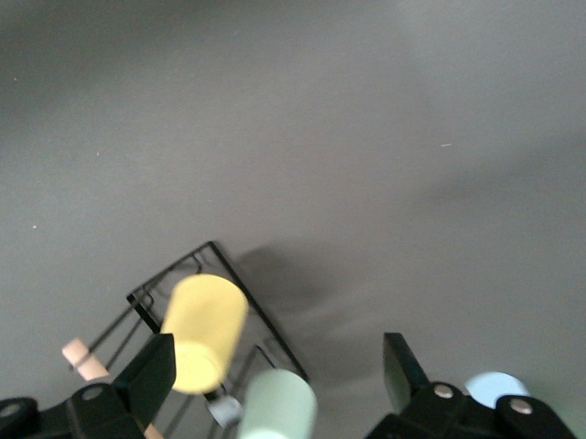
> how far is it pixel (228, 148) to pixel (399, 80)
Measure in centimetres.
19.4 centimetres
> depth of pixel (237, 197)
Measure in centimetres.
40.4 centimetres
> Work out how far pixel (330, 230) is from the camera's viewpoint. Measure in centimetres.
40.9 centimetres
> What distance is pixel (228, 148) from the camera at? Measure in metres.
0.389 metres
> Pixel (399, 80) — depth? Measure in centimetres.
36.3 centimetres
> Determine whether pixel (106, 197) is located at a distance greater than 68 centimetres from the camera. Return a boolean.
false
